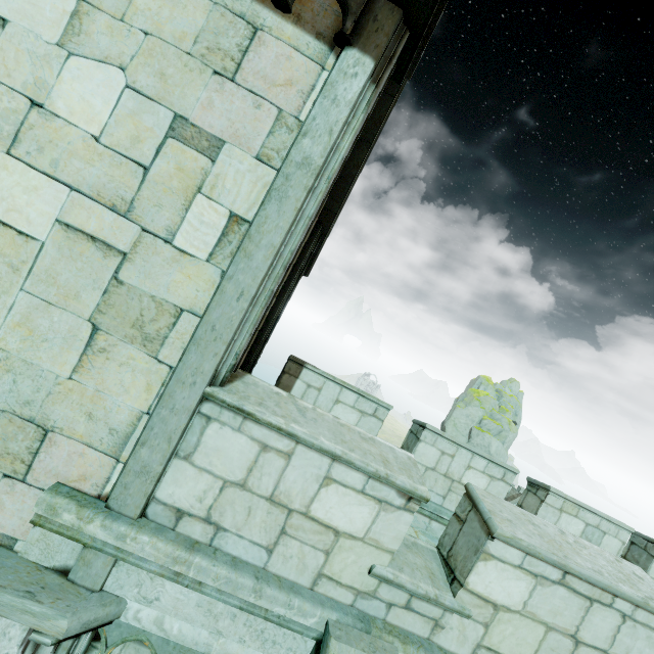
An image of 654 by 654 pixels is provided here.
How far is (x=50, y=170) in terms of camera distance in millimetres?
2551

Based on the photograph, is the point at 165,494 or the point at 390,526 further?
the point at 390,526

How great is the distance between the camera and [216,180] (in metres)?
2.66

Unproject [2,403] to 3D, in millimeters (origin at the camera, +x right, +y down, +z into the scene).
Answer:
(-2585, 607, 2605)

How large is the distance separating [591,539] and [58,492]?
9.40 metres

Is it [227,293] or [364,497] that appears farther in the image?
[364,497]

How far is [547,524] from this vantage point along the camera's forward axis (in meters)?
3.58

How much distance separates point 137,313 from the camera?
2.66 metres

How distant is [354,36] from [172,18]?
4.72 feet

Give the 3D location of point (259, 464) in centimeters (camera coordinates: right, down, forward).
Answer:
(-58, 118, 281)

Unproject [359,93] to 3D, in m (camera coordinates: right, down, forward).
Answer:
(0.26, -1.90, 2.67)

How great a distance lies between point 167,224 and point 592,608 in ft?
17.2

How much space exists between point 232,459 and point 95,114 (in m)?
2.97

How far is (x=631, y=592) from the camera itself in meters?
3.14

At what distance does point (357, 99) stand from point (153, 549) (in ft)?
13.0

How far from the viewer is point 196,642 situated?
2779 mm

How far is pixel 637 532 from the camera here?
24.8 feet

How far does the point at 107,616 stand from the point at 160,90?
422 centimetres

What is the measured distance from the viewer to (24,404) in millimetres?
2619

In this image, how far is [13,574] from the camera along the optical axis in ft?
8.25
